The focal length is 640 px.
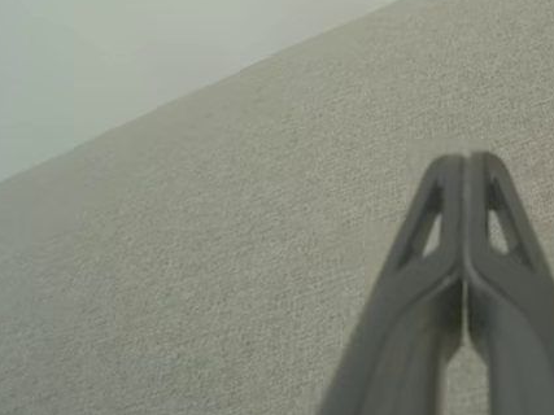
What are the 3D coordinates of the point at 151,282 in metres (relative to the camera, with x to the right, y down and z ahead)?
(-0.052, 0.032, 0.320)

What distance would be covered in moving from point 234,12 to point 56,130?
29.4cm

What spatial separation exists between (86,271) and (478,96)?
21.0 centimetres

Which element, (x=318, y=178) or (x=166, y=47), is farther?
(x=166, y=47)

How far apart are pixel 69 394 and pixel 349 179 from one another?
0.14 meters

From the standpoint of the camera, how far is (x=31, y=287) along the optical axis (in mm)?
385

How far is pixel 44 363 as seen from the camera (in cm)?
32.8

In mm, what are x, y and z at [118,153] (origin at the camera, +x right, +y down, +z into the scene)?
(-97, -36, 457)

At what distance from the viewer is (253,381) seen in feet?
0.81

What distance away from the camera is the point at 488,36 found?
30.7 cm

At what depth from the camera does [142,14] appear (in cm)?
73.9

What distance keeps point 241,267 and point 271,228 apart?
0.02m

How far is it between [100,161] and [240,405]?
0.26 m

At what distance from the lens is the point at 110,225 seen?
0.38m

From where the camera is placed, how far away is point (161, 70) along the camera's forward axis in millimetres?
783

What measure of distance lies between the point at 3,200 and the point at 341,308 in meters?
0.35

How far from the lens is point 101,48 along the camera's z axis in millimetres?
781

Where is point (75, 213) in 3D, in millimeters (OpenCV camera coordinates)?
(-110, 1, 423)

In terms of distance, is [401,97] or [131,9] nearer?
[401,97]

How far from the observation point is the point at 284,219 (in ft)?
0.96

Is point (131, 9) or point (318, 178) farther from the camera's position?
point (131, 9)
